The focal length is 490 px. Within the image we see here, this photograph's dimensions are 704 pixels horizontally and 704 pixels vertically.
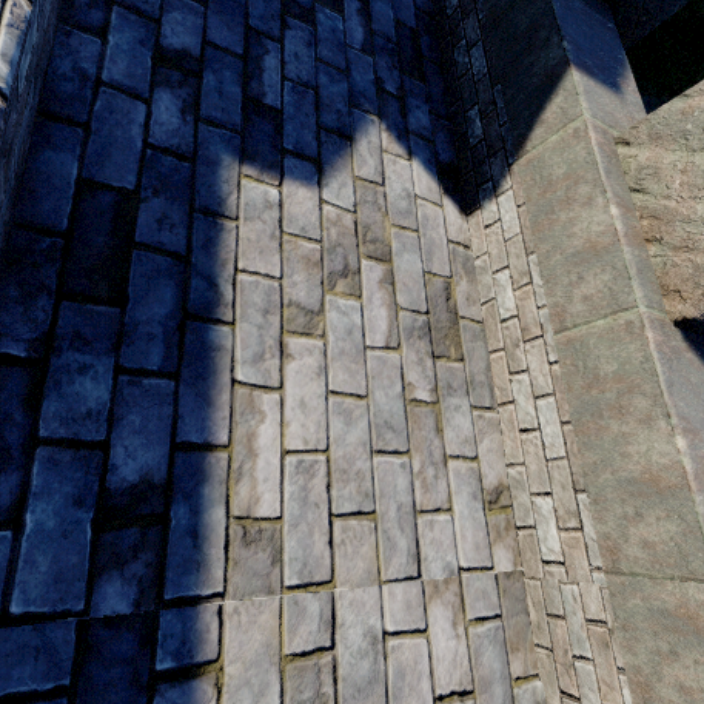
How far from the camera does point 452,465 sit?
10.4ft

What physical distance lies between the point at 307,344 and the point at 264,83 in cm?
182

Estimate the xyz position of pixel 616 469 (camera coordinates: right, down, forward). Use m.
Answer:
(1.40, 0.61, 2.84)

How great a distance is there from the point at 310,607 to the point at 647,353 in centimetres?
215

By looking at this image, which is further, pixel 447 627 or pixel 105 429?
pixel 447 627

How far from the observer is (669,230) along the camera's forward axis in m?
3.01

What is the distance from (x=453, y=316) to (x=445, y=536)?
146 centimetres

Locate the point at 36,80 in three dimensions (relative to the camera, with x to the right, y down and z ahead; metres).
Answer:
(-1.31, -1.12, 1.85)

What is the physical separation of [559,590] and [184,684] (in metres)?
2.11

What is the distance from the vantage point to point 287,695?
2242 mm

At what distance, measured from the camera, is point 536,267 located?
3.39 meters

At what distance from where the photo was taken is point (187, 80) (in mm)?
2797

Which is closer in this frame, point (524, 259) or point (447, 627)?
point (447, 627)

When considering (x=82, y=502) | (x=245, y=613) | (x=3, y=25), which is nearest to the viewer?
(x=3, y=25)

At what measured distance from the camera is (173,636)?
6.60 ft

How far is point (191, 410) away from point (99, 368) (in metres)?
0.46

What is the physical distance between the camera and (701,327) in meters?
2.99

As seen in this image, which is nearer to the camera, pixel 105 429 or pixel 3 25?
pixel 3 25

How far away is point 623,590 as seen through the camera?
2.75 meters

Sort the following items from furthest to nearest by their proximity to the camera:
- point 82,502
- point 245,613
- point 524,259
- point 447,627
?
point 524,259 → point 447,627 → point 245,613 → point 82,502

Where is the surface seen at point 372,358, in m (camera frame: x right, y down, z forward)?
(0.11, 0.03, 3.00)

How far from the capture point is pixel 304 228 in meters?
2.98

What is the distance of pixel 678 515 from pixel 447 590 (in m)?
1.21
